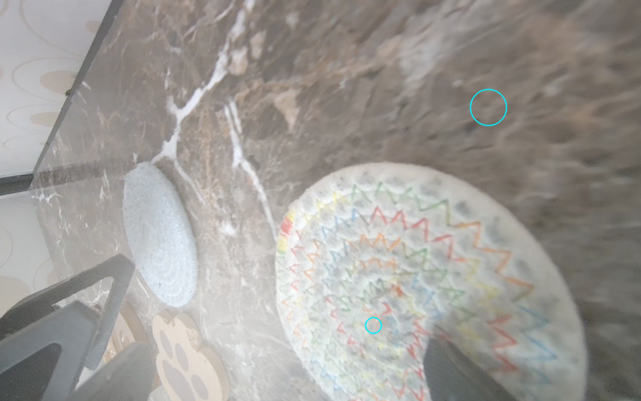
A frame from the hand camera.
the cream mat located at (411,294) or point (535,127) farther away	The cream mat located at (411,294).
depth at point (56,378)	0.117 m.
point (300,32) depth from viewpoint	0.107 m.
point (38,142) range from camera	0.424 m.
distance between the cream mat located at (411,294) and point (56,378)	0.155 m.
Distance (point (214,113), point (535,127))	0.132 m.
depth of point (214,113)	0.146 m.
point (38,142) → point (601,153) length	0.643 m.
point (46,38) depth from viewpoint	0.233 m.
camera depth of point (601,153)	0.074 m.
